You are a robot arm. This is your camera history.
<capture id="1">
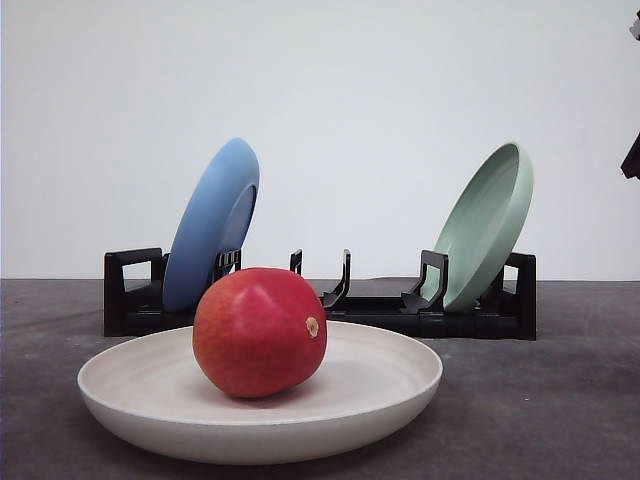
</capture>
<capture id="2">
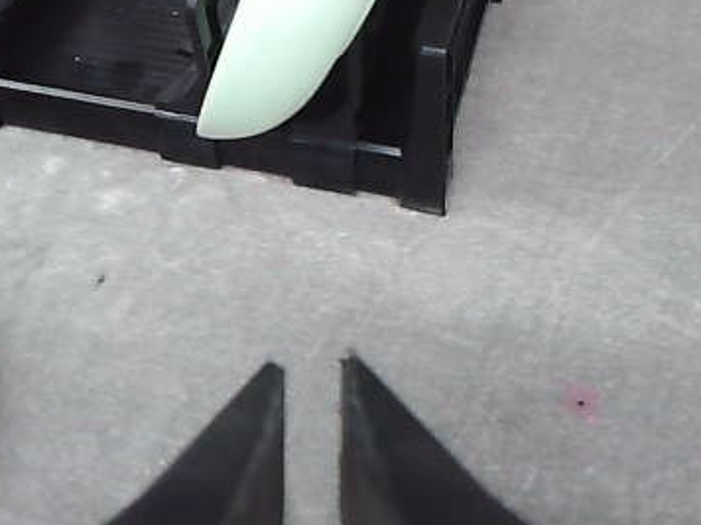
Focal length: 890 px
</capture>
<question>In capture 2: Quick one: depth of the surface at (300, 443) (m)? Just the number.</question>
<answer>0.268</answer>
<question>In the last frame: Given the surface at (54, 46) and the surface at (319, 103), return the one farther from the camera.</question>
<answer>surface at (54, 46)</answer>
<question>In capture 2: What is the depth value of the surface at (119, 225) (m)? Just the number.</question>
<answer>0.312</answer>
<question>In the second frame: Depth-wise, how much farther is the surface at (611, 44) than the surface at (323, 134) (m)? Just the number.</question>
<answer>0.046</answer>
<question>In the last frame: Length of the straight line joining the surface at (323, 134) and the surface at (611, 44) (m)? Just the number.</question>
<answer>0.125</answer>
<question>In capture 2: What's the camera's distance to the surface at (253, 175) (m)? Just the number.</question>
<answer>0.319</answer>
